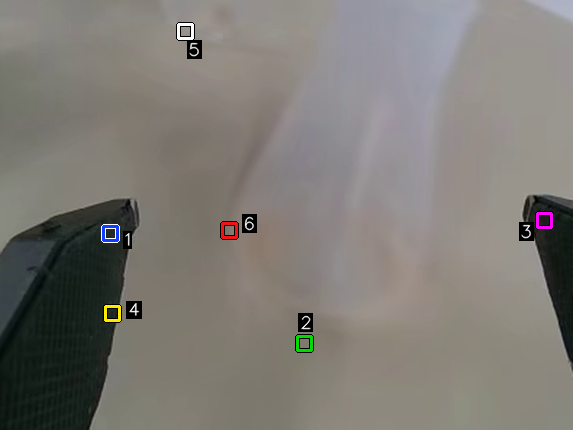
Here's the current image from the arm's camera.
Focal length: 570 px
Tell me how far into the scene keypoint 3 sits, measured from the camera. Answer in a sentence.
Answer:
The camera is 9.5 centimetres from keypoint 3.
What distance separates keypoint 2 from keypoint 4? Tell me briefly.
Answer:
Estimated: 14.3 centimetres.
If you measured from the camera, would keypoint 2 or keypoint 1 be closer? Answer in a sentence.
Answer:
The closer one is keypoint 1.
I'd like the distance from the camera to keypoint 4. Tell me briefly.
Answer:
Depth: 9.1 centimetres.
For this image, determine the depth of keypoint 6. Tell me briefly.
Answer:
Maybe 26.5 centimetres.
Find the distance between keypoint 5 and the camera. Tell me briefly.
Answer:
Close to 42.3 centimetres.
